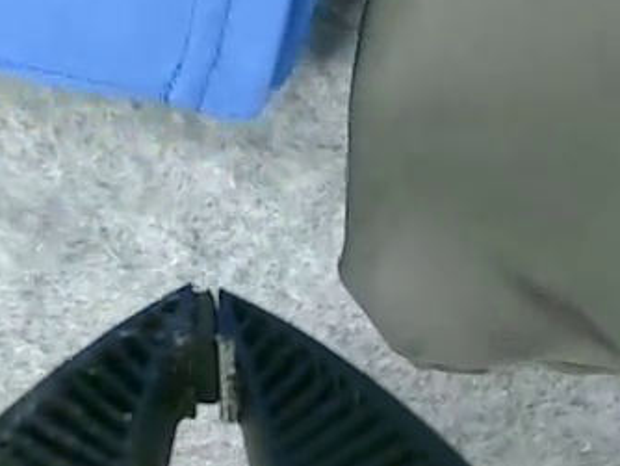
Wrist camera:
Prompt: Camera-to-folded dark olive shirt @ <617, 80> range?
A) 4.3 cm B) 16.1 cm C) 8.3 cm D) 2.2 cm
Response: B

Prompt: In this image, is point <465, 433> over 10 cm away from the camera?
A) No B) Yes
Response: B

Prompt: Of point <164, 273> and point <375, 455>, which sits deeper in the scene?
A) point <164, 273> B) point <375, 455>
Response: A

Prompt: Find the distance between point <465, 218> and the camera.
A) 16.6 cm B) 50.3 cm C) 87.6 cm D) 28.9 cm
Response: A

Prompt: What's the length of the vector from point <465, 218> to point <370, 281>?
Response: 2.3 cm

